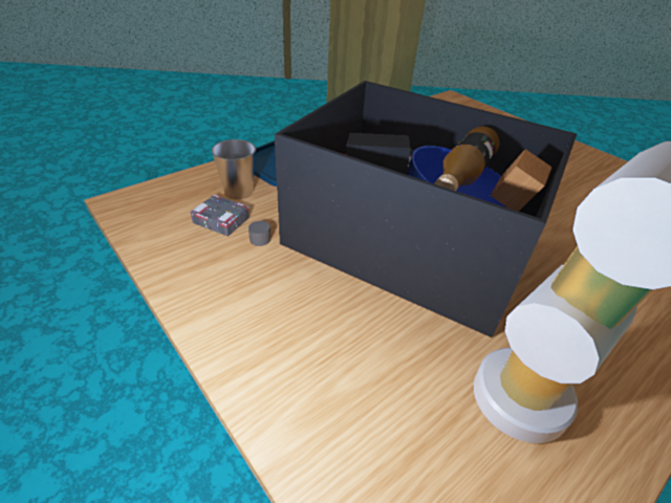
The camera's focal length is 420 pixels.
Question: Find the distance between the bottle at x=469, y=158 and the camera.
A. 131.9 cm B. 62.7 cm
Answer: B.

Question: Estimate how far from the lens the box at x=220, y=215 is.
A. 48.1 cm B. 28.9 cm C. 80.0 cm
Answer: C.

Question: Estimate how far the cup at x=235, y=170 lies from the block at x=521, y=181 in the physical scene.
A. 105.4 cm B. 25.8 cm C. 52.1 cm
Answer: C.

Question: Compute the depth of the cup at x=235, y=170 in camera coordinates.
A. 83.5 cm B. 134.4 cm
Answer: A.

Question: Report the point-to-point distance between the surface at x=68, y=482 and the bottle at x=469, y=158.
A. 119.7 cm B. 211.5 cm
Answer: A.

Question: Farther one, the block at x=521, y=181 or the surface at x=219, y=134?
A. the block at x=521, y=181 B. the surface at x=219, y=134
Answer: B.

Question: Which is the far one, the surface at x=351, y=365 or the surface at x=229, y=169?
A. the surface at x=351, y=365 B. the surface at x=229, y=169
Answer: B.

